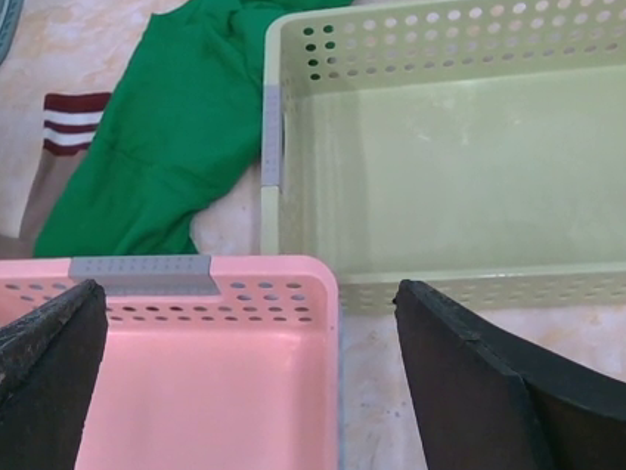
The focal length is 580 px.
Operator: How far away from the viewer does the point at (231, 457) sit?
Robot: About 336 mm from the camera.
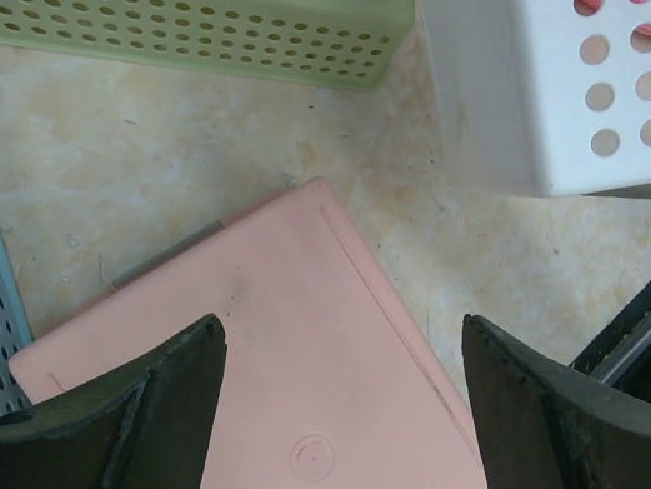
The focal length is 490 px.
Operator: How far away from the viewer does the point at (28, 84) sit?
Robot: About 333 mm from the camera.
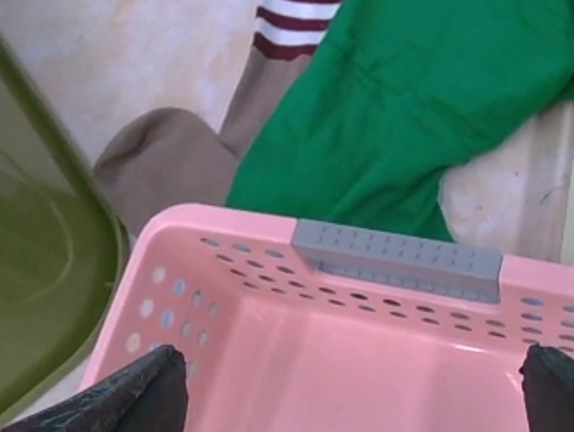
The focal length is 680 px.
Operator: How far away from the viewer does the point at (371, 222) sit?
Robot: About 361 mm from the camera.
